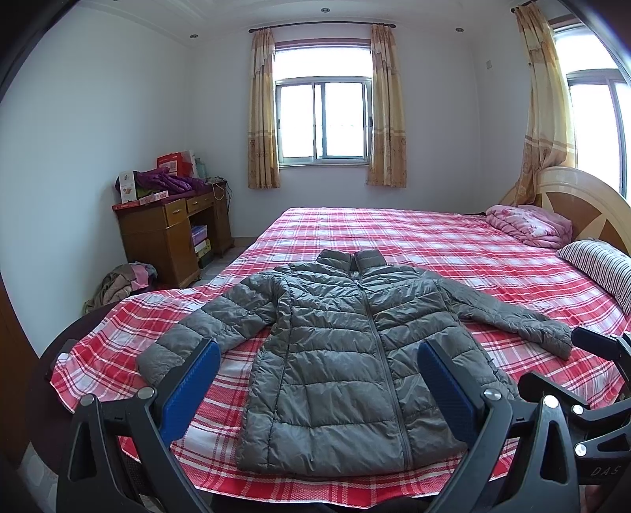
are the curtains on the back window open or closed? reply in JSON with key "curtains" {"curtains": "open"}
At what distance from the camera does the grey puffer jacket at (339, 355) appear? ~0.40m
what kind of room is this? It's a bedroom with white walls.
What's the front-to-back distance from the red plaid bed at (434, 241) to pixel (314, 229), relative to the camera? ~0.16m
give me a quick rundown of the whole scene A grey puffer jacket is spread out on a bed with a red and white plaid sheet, with black gripper arms with blue pads in the foreground. A cluttered wooden desk stands against the left wall, and there are windows with yellowish curtains at the back and on the right. A pink folded quilt and a striped pillow are near the headboard.
